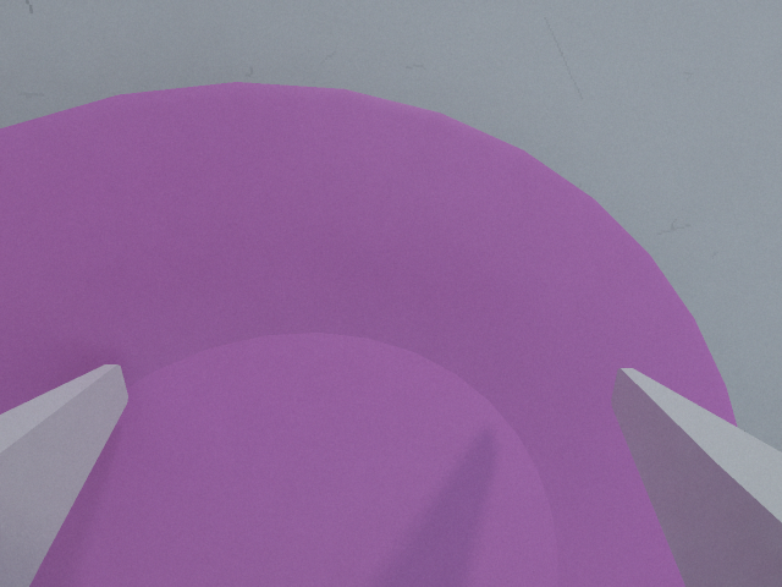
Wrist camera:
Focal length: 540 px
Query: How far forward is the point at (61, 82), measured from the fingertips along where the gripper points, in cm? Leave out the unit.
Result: 2.7
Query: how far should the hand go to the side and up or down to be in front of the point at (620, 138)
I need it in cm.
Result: 6.6 to the right, 3.7 up
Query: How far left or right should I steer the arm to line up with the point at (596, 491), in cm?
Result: 5.8 to the right
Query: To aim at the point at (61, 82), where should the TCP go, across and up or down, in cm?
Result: 6.3 to the left, 5.4 up
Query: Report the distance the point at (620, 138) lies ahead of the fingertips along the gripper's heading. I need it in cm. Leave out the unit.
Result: 6.2
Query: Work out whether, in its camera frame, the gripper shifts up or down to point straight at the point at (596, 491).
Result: down
